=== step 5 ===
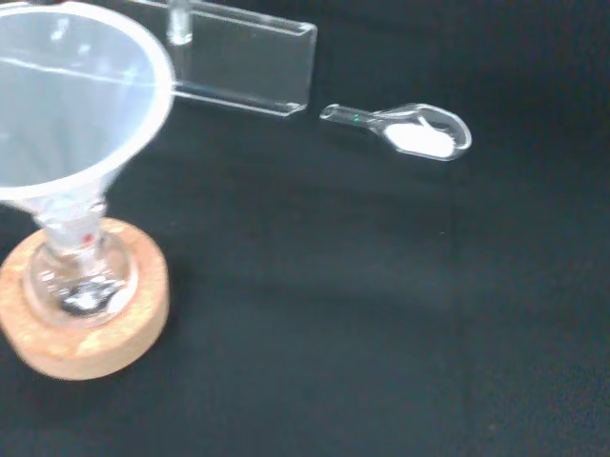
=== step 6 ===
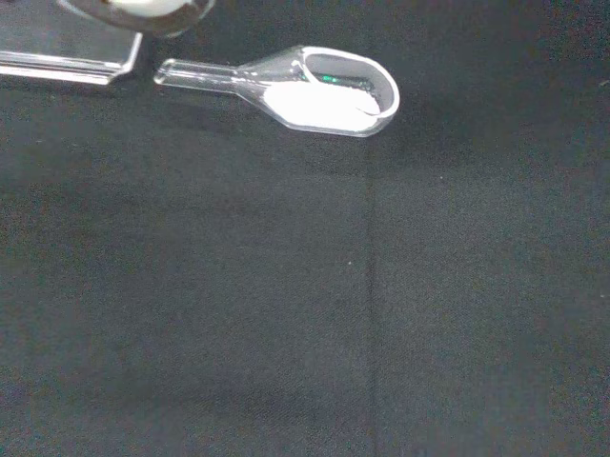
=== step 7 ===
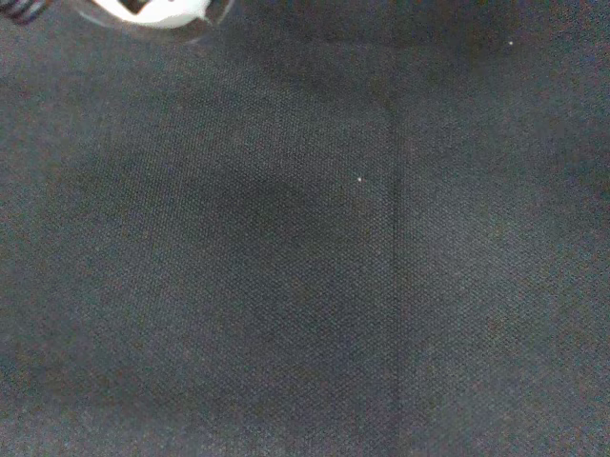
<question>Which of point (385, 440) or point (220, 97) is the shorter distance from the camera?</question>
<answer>Point (385, 440).</answer>
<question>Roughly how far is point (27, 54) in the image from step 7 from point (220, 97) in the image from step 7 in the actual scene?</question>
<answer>Around 0.056 m, point to point.</answer>
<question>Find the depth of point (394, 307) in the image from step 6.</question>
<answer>I'd say 0.225 m.</answer>
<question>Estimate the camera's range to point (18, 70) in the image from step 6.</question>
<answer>Close to 0.268 m.</answer>
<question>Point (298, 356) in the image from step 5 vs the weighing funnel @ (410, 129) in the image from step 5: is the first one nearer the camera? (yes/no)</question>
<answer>yes</answer>
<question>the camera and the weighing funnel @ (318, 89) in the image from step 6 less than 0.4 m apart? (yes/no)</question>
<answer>yes</answer>
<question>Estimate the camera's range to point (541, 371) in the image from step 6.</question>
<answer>Close to 0.219 m.</answer>
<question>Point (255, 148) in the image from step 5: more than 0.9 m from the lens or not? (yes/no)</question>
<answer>no</answer>
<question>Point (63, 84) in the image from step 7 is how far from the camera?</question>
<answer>0.159 m from the camera.</answer>
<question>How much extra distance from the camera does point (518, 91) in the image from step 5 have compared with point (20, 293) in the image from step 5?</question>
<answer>Looks like 0.212 m.</answer>
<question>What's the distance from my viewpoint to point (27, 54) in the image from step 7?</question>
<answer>That's 0.163 m.</answer>
